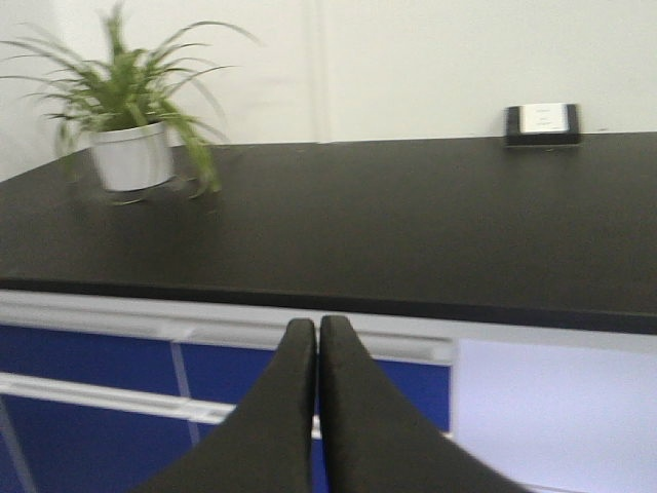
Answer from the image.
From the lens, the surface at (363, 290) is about 0.593 metres away.
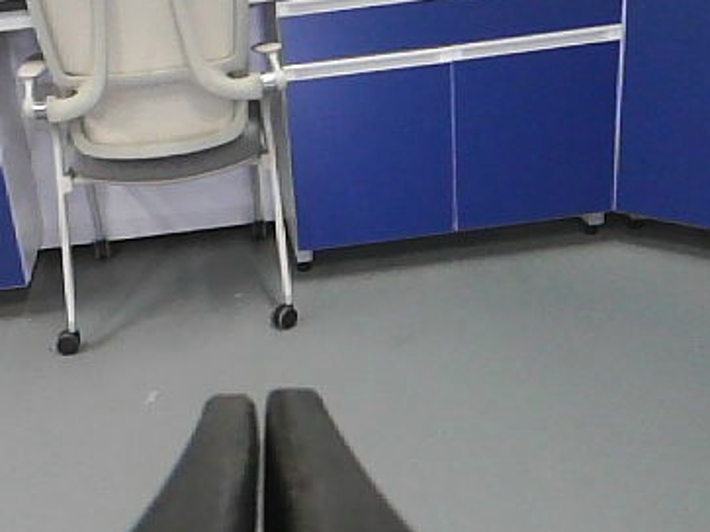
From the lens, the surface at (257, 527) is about 0.095 metres away.
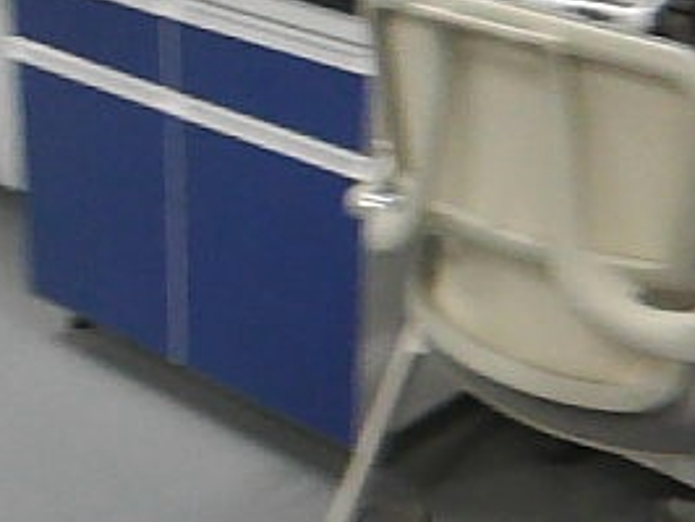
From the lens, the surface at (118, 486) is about 1.968 metres away.
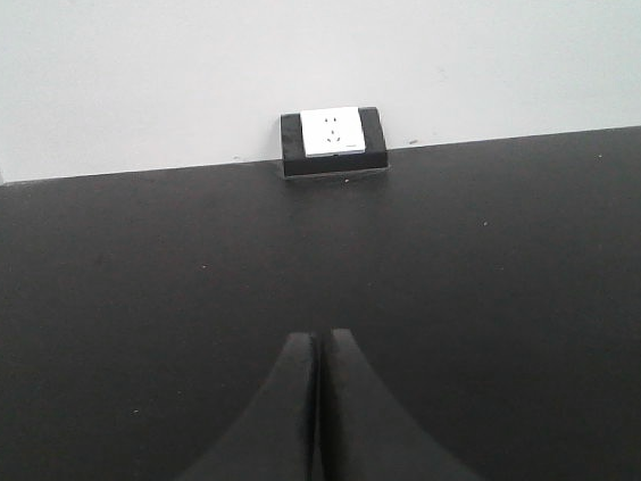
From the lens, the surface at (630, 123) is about 0.875 metres away.
